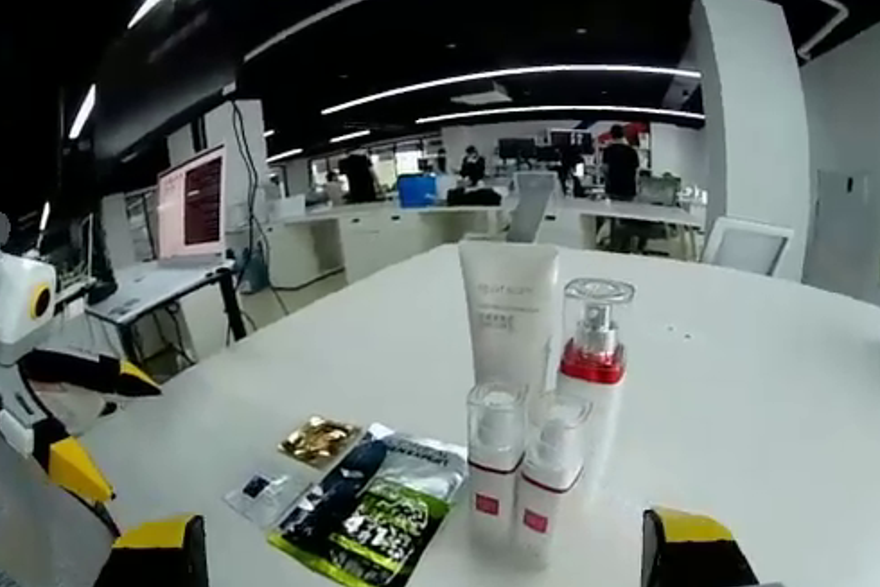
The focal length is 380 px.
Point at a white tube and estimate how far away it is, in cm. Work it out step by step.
Position in the image: (505, 309)
Edges: (470, 319), (559, 313)
Apparent size = sqrt((559 - 470)^2 + (319 - 313)^2) = 89 px
True size: about 5.4 cm
Depth = focal length * true size / apparent size = 380 * 5.4 / 89 = 23.1 cm
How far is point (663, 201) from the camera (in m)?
2.89
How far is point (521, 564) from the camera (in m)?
0.22
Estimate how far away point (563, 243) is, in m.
2.22
